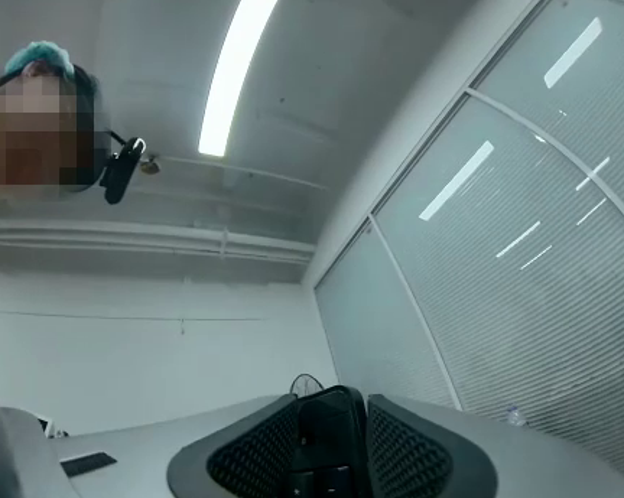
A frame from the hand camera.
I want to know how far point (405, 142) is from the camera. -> 0.933 m
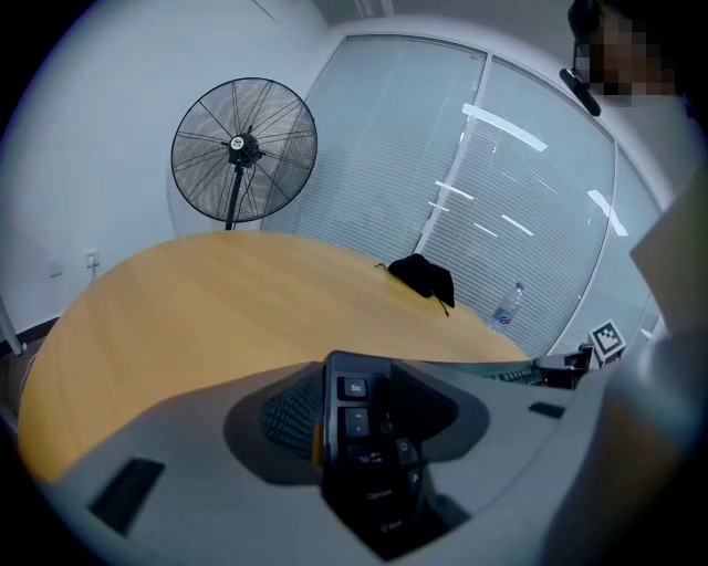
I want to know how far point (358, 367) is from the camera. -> 0.099 m
